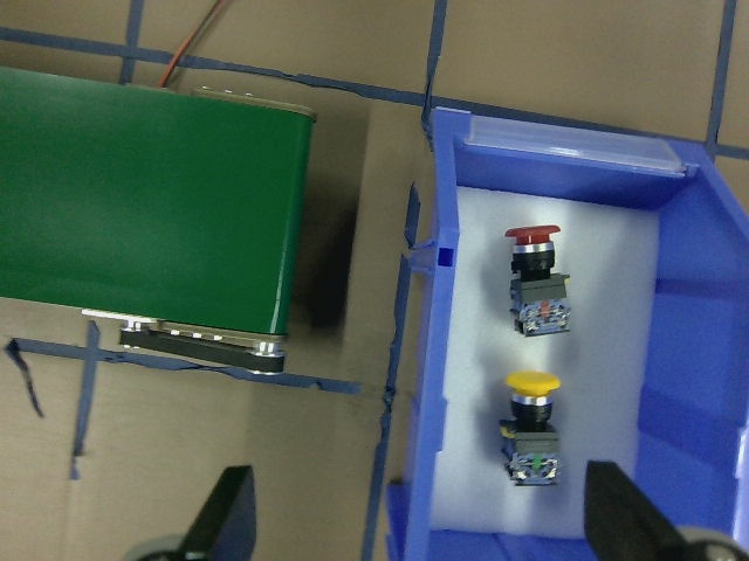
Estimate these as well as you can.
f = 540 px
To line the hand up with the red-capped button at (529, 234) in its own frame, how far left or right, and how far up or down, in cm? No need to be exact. right 10 cm / up 7 cm
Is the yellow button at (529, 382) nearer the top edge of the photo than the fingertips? yes
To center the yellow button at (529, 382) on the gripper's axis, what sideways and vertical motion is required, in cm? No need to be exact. right 10 cm / down 4 cm
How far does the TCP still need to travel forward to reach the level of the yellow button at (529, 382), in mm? about 227 mm
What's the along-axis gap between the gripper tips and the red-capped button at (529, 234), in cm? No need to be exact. about 23 cm
